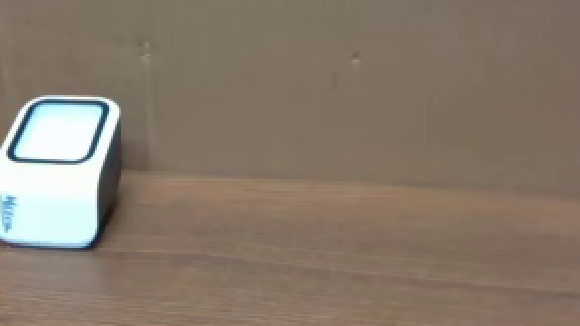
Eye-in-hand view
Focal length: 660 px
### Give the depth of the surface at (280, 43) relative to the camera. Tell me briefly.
Looking through the camera, the surface at (280, 43) is about 603mm away.

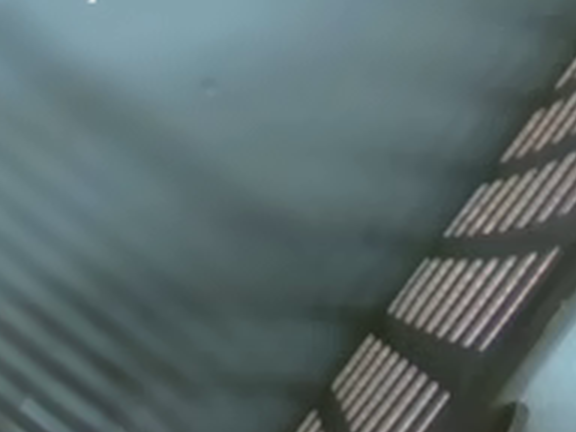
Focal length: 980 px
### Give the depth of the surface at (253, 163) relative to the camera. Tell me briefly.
Looking through the camera, the surface at (253, 163) is about 412mm away.

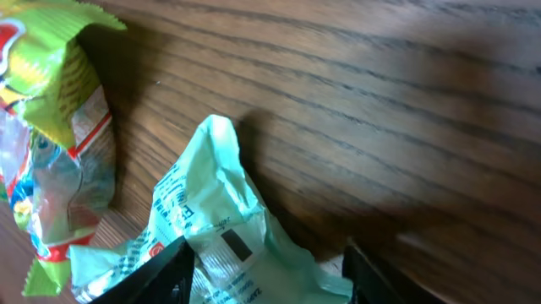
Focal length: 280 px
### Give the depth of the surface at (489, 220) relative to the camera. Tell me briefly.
Looking through the camera, the surface at (489, 220) is about 79mm away.

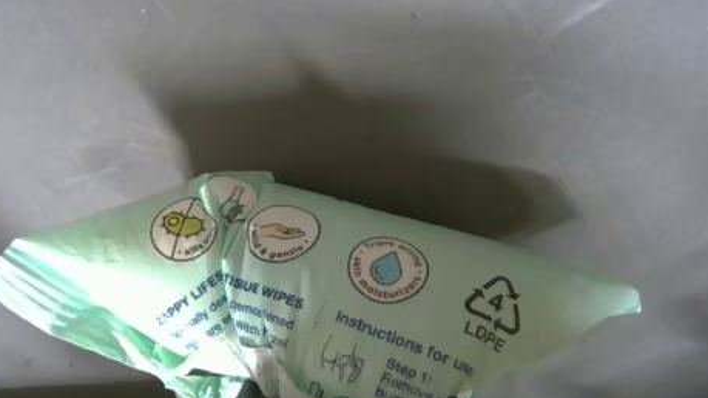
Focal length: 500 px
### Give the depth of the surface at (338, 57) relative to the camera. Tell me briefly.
Looking through the camera, the surface at (338, 57) is about 108mm away.

